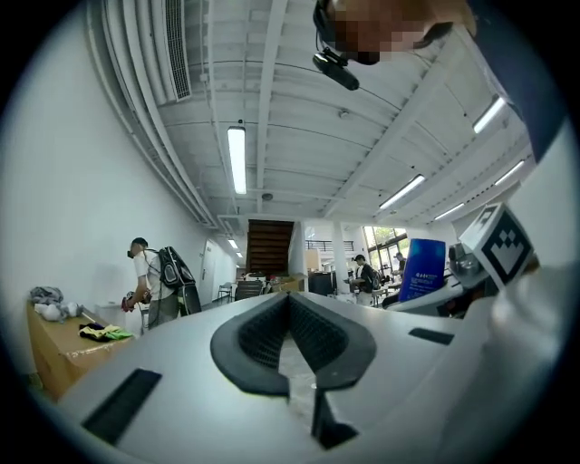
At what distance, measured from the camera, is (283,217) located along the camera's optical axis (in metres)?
3.302

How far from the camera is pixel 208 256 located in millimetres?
3853

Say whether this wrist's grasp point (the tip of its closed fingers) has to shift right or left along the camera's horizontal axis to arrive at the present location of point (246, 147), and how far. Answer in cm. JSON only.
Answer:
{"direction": "left", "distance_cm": 59.8}

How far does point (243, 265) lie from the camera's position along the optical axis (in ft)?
16.563

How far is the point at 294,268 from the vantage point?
3.917 meters

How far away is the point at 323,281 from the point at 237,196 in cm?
278.8

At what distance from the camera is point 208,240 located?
3778 millimetres

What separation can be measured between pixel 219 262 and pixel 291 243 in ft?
9.554

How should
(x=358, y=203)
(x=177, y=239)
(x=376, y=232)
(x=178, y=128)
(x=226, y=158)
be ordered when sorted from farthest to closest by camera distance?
(x=376, y=232), (x=358, y=203), (x=177, y=239), (x=226, y=158), (x=178, y=128)

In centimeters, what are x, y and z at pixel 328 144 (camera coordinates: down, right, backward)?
(-116.6, 55.1, -171.0)

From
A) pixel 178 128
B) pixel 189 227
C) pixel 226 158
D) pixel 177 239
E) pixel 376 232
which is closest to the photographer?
pixel 178 128

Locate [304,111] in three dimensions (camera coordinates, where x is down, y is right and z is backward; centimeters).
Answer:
(-133.2, 17.9, -127.8)

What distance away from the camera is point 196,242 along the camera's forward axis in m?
3.059

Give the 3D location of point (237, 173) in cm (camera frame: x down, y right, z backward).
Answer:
(-72.5, -68.9, -170.4)

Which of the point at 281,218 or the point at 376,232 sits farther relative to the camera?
the point at 376,232

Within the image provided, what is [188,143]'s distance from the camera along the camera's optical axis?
1.471 m

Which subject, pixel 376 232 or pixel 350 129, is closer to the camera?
pixel 350 129

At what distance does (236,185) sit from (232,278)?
455.6 cm

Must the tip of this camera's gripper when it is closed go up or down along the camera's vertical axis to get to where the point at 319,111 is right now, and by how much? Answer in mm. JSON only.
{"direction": "up", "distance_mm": 1390}

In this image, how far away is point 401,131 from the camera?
1.210 metres

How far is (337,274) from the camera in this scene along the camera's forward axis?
3.144 metres

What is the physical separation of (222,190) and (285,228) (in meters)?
1.953

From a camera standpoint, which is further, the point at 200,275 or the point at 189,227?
the point at 200,275

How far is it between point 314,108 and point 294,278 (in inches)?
121.62

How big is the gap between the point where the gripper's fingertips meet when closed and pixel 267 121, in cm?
184.9

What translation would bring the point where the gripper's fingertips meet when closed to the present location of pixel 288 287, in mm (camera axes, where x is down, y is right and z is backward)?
(1157, -21, -2490)

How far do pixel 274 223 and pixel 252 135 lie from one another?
2.451 metres
